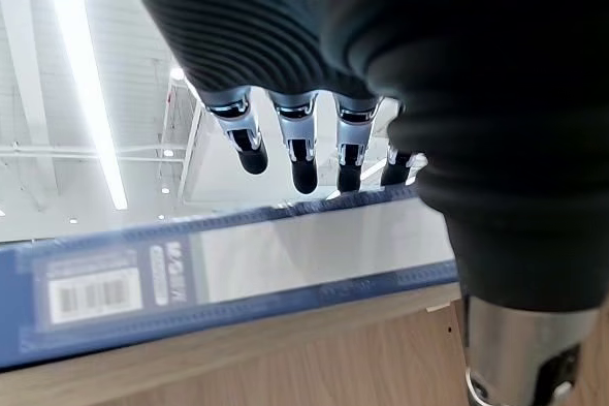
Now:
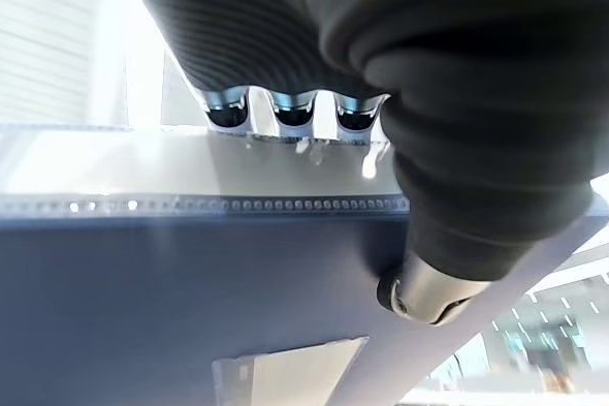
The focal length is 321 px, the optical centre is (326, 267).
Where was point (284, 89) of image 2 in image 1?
on the gripper
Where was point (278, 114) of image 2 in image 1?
on the gripper
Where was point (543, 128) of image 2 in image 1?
on the gripper
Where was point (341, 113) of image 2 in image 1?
on the gripper
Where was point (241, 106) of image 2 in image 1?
on the gripper
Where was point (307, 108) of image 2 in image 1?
on the gripper
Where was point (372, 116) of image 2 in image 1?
on the gripper
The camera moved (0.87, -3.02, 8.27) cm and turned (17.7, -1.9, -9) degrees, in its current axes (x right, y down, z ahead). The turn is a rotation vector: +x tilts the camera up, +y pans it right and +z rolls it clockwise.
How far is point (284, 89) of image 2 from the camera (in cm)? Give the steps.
Match in image 1: it moves with the camera, so can't triangulate
Depth ≈ 9.1 cm
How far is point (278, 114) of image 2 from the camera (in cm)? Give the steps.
Match in image 1: it moves with the camera, so can't triangulate
Depth ≈ 12.1 cm
